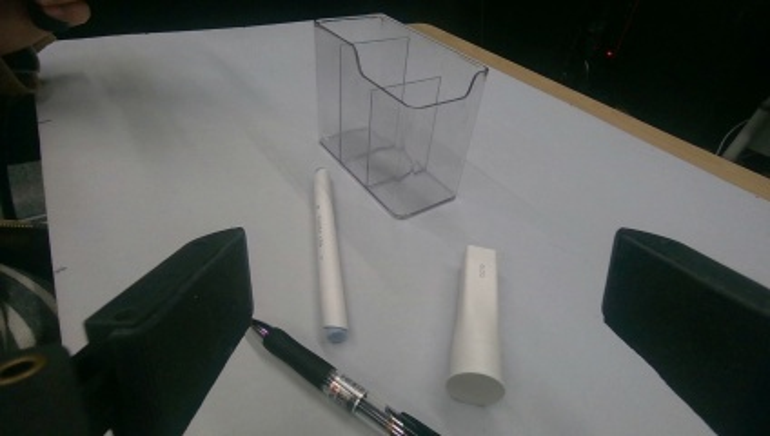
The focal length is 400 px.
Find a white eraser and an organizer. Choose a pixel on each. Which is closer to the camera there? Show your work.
White eraser: at (474, 382), depth ≈ 17.4 cm
Organizer: at (389, 55), depth ≈ 29.4 cm
Depths: 17.4 < 29.4
Closer: white eraser
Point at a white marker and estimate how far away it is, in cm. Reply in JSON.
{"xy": [329, 277], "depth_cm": 22.4}
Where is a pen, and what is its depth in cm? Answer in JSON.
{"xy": [345, 393], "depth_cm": 17.5}
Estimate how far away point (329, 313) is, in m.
0.204
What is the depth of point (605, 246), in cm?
28.1
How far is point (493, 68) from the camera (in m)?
0.592
